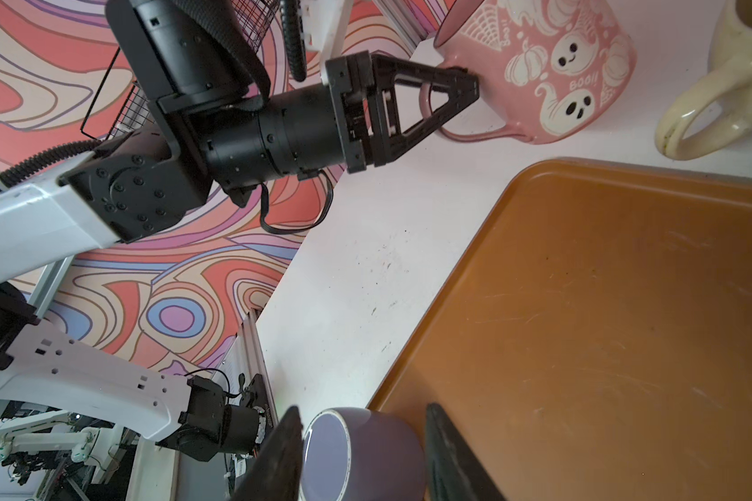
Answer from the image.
Q: Does the claw lie to the left of the brown tray at (606, 346) here? Return a boolean.
A: True
Q: From the handle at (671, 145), is the brown tray at (606, 346) down or up in the frame?
A: Down.
Q: In terms of the image's left and right, which way does the handle go to reach the pink mug?
A: Left.
Q: The brown tray at (606, 346) is the goal: which vertical direction on screen gets the pink mug there?
A: Down.
